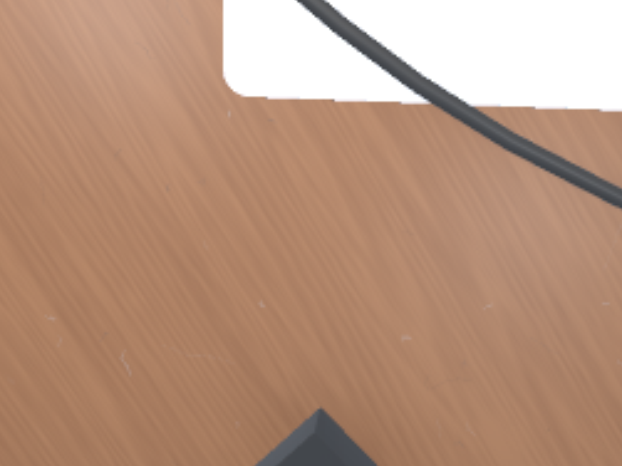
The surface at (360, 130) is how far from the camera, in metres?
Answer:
The depth is 0.216 metres.
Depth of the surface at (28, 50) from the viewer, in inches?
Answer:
Maybe 8.9 inches.
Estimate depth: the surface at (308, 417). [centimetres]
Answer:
Depth: 22.4 centimetres.
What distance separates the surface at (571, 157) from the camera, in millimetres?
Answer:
The surface at (571, 157) sits about 208 millimetres away.
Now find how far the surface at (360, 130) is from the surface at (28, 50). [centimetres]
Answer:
Approximately 11.4 centimetres.
